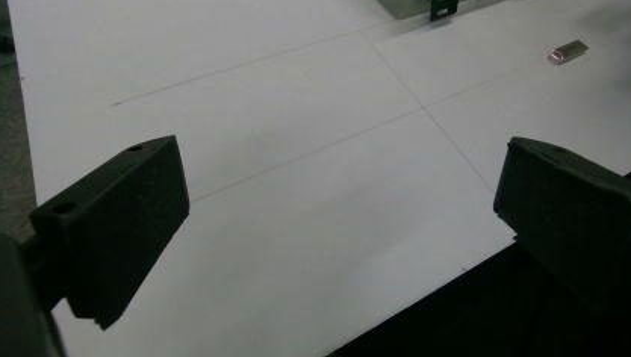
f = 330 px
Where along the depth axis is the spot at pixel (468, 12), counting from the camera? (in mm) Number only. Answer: 298
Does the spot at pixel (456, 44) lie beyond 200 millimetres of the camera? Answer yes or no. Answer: yes
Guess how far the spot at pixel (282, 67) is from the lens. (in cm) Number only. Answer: 24.9
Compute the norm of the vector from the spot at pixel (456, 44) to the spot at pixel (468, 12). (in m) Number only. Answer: 0.050
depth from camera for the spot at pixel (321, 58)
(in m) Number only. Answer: 0.257
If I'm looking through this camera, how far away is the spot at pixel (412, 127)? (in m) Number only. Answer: 0.230
